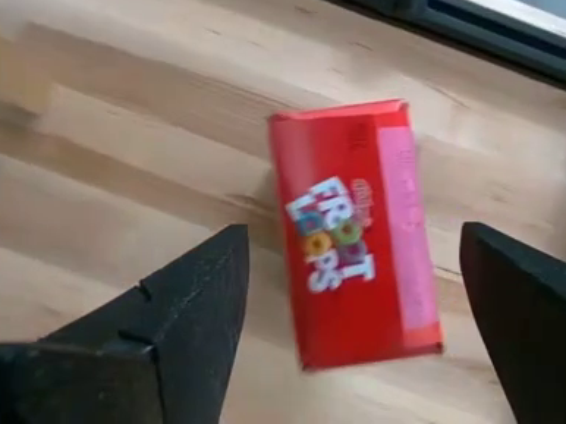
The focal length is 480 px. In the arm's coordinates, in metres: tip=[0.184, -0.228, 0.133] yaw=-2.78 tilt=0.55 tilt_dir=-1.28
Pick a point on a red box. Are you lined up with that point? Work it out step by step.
Red box: pixel (354, 234)
Going straight down, the gripper lands at: (349, 242)
Gap right in the picture ≈ 0.001 m
Gap up in the picture ≈ 0.002 m
Picture right, in the arm's axes = (cos(yaw), sin(yaw)) = (cos(-2.78), sin(-2.78)) = (-0.935, -0.354)
Picture up, in the arm's axes = (-sin(yaw), cos(yaw)) = (0.354, -0.935)
Move = gap right * picture right + gap up * picture up = 0.001 * (-0.935, -0.354) + 0.002 * (0.354, -0.935) = (0.000, -0.002) m
Goal = tip + move = (0.184, -0.228) + (0.000, -0.002) = (0.184, -0.230) m
Distance to move = sqrt(0.000^2 + (-0.002)^2) = 0.002 m
Lined up (within 0.02 m)? 0.002 < 0.02, so yes
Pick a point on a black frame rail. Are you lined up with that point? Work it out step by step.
Black frame rail: pixel (527, 43)
Going straight down, the gripper lands at: (349, 242)
Gap right in the picture ≈ 0.116 m
Gap up in the picture ≈ 0.114 m
Picture right, in the arm's axes = (cos(yaw), sin(yaw)) = (cos(-2.78), sin(-2.78)) = (-0.935, -0.354)
Picture up, in the arm's axes = (-sin(yaw), cos(yaw)) = (0.354, -0.935)
Move = gap right * picture right + gap up * picture up = 0.116 * (-0.935, -0.354) + 0.114 * (0.354, -0.935) = (-0.068, -0.148) m
Goal = tip + move = (0.184, -0.228) + (-0.068, -0.148) = (0.116, -0.376) m
Distance to move = sqrt((-0.068)^2 + (-0.148)^2) = 0.163 m
Lined up (within 0.02 m)? 0.163 >= 0.02, so no
